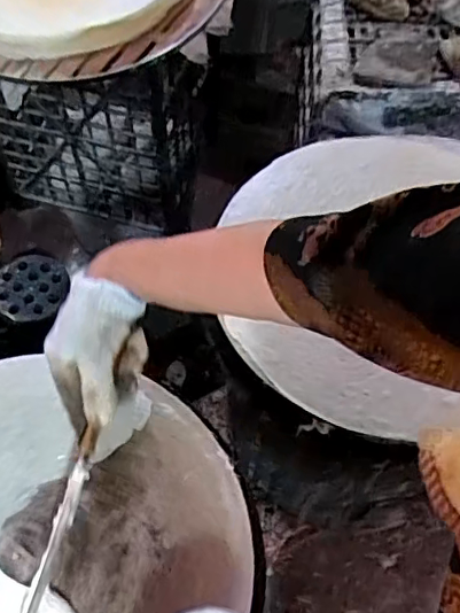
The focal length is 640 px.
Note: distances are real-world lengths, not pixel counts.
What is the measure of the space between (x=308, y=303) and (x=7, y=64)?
2.097 ft

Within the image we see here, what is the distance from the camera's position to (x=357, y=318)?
429 mm

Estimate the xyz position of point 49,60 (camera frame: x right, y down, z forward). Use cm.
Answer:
(-24.2, -32.7, 86.0)

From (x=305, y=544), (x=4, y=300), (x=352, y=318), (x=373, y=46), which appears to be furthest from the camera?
(x=305, y=544)

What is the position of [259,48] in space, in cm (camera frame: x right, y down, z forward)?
(5.1, -46.5, 120.5)

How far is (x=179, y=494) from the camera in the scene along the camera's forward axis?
21.25 inches

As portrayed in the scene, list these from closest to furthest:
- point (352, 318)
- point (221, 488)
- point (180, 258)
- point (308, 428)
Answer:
point (352, 318), point (180, 258), point (221, 488), point (308, 428)

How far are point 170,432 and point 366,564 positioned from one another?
2.775 feet

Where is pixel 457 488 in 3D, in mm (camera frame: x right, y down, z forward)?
(93, 75, 269)

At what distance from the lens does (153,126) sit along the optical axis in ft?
3.310

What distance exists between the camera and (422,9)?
917 millimetres

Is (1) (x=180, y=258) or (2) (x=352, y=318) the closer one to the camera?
(2) (x=352, y=318)

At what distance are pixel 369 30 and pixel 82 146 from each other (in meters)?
0.492

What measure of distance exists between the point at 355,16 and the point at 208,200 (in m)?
0.621

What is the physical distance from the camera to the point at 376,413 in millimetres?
597

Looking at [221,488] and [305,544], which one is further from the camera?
[305,544]

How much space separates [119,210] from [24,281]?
443 millimetres

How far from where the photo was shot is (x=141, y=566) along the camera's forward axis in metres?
0.505

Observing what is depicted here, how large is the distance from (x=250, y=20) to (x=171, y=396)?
82.4cm

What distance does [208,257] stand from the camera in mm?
489

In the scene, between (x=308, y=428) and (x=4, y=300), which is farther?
(x=4, y=300)

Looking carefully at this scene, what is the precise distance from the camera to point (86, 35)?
2.776ft

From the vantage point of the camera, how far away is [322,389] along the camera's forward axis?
0.612 meters
